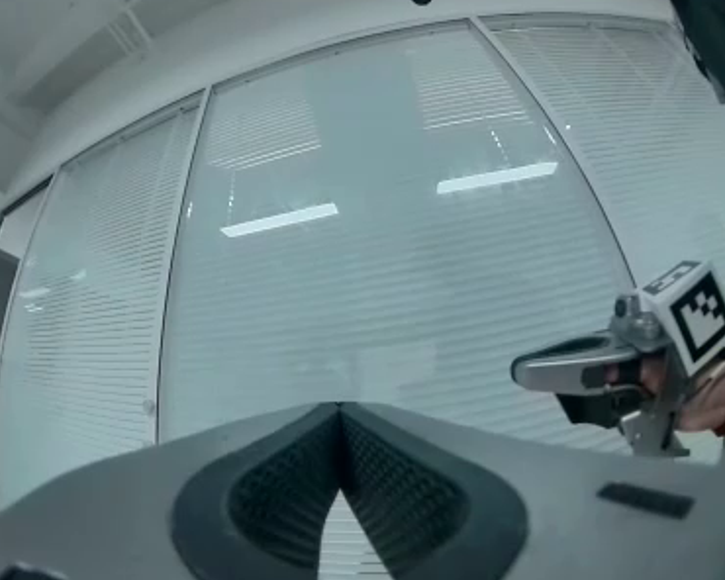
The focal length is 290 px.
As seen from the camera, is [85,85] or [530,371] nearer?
[530,371]

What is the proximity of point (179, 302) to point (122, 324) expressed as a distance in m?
0.213

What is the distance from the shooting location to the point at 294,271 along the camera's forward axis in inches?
25.61

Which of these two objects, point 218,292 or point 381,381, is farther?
point 218,292

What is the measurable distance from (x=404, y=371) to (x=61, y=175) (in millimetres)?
1801

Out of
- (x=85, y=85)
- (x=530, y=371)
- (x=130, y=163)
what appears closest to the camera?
(x=530, y=371)

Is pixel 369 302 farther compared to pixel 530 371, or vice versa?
pixel 369 302

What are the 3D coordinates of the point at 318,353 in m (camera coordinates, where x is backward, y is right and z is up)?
(-0.593, -0.088, -0.130)

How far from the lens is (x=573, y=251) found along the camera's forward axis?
56.2 centimetres

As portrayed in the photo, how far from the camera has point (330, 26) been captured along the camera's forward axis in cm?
89.0

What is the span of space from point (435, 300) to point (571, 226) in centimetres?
34.9

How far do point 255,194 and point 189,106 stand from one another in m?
0.640

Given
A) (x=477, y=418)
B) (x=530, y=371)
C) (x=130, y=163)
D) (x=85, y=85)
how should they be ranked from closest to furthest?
(x=530, y=371)
(x=477, y=418)
(x=130, y=163)
(x=85, y=85)

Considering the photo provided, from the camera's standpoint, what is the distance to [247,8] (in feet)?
3.559

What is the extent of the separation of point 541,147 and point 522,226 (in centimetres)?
24.2

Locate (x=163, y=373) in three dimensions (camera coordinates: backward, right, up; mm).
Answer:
(-620, -475, -215)

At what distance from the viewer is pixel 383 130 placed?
723 millimetres

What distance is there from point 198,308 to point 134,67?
1.692 meters

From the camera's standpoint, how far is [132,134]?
95.2 cm

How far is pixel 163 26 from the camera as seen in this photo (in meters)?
1.207

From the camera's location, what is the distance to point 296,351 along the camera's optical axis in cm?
60.0

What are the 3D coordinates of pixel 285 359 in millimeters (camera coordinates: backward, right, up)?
(-599, -159, -147)

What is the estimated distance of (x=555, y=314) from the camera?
1.761 ft
